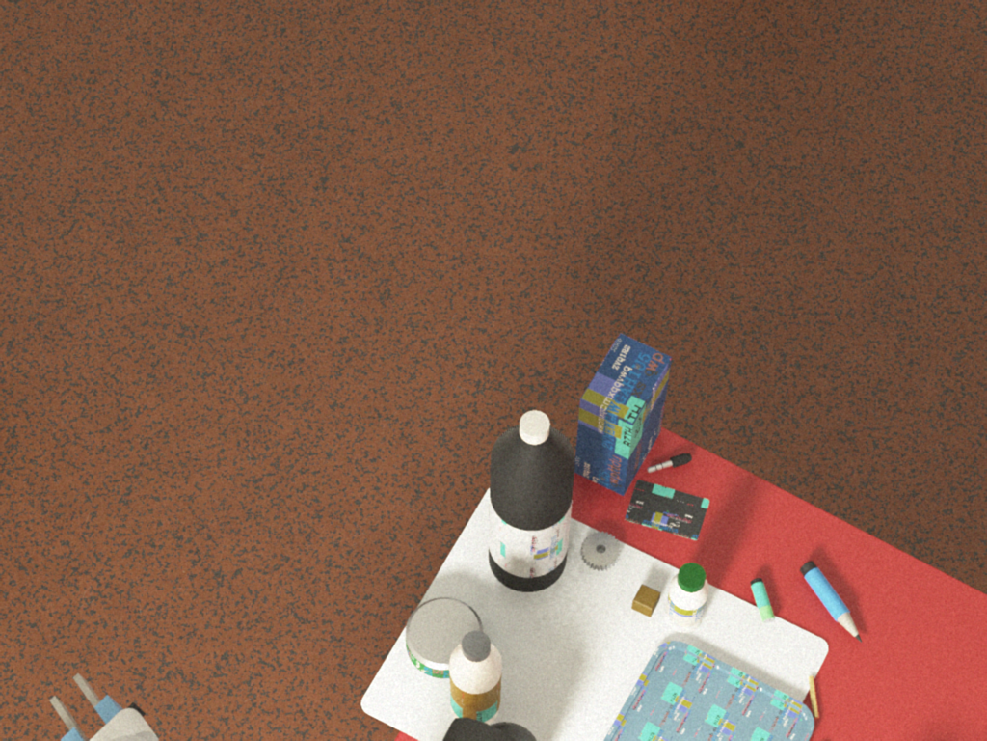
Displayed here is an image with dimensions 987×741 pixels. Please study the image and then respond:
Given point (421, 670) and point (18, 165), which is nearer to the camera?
point (421, 670)

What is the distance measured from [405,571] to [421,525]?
3.03 inches

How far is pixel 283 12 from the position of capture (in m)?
3.921

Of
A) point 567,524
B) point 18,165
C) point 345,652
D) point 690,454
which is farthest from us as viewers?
point 18,165

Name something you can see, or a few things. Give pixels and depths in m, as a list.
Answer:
- card [667, 509]: 2.714 m

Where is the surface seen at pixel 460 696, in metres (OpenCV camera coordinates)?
(-0.035, 0.341, 2.513)

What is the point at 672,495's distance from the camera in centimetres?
272.3

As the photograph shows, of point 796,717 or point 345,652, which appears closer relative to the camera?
point 796,717

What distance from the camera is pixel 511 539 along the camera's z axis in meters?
2.554

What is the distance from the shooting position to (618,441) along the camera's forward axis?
2.622m

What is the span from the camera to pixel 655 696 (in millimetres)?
2597

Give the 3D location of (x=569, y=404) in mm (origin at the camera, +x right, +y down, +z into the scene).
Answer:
(112, 51, 3561)

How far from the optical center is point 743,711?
2589mm

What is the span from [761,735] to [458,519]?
96.8cm

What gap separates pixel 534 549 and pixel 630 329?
3.628 ft

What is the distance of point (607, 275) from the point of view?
12.058 feet

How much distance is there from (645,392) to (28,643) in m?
1.177

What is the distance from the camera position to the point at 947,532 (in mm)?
3464
